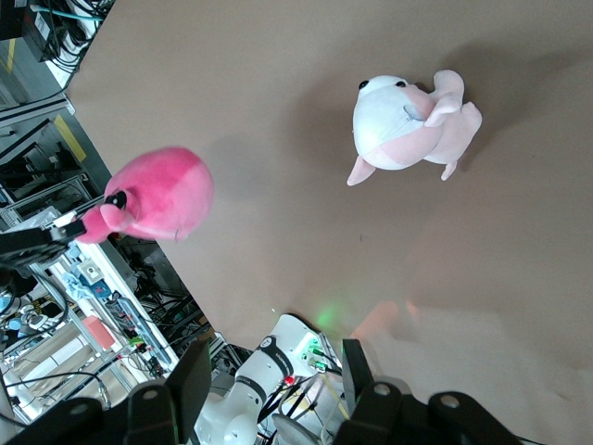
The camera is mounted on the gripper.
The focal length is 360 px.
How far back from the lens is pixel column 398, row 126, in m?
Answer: 0.392 metres
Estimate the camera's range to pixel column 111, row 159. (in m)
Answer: 1.362 metres
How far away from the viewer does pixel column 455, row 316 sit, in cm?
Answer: 69.9 centimetres
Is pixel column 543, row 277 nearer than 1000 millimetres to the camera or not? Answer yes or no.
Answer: yes
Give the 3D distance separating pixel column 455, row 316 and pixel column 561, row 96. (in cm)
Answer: 43.4 centimetres
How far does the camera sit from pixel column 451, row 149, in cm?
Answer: 47.1 centimetres
